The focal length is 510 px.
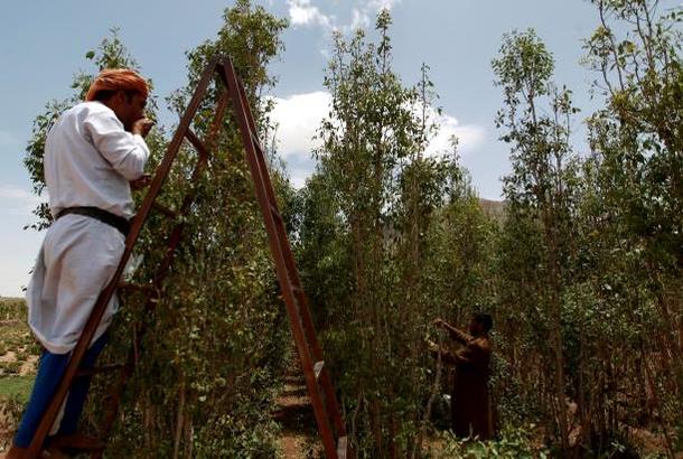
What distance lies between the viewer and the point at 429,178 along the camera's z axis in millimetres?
6227

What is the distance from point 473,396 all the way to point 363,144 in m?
3.57

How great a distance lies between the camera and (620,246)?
6242 mm

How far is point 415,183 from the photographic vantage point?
20.3 ft

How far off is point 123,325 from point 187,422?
102 centimetres

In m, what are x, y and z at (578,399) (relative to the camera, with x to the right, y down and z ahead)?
(3.90, 2.79, 8.45)

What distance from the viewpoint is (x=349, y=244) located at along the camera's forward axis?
6.52 meters

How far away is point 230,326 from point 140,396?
665 millimetres

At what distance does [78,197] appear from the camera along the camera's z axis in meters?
2.41

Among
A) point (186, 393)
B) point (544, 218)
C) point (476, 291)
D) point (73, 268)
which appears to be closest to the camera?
point (73, 268)

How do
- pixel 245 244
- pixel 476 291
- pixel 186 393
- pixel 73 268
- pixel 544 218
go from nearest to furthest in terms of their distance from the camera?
pixel 73 268 < pixel 186 393 < pixel 245 244 < pixel 544 218 < pixel 476 291

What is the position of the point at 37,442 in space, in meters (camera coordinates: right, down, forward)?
(-1.31, 0.92, 2.21)

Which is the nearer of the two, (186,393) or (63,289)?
(63,289)

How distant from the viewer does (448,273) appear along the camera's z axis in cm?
808

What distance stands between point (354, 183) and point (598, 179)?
9.08 feet

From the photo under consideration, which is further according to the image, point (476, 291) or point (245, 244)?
point (476, 291)

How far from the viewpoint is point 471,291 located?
9516mm

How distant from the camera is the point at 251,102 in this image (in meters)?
7.02

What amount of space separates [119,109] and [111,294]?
100 cm

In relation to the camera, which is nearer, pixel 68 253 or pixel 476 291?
pixel 68 253

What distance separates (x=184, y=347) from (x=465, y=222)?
8.48 m

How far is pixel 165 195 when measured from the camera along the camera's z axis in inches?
119

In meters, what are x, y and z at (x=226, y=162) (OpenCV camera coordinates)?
(-0.69, -0.40, 3.09)
